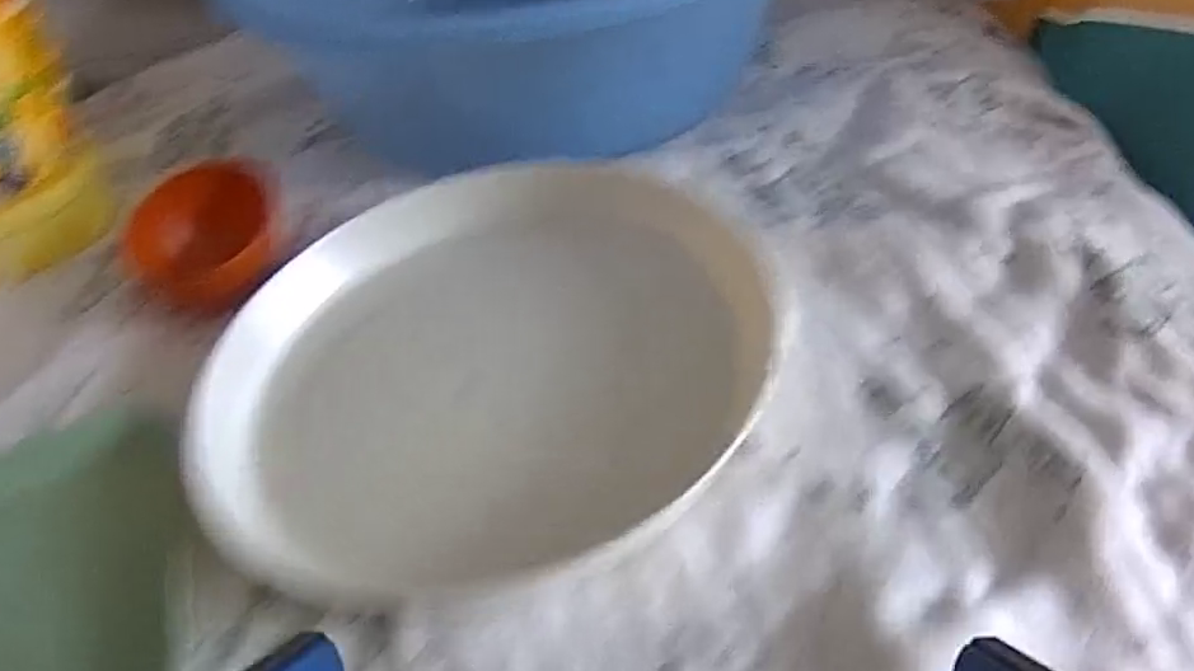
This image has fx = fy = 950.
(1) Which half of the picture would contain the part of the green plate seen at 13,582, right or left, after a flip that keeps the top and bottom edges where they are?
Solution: Right
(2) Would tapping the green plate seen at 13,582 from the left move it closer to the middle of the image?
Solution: Yes
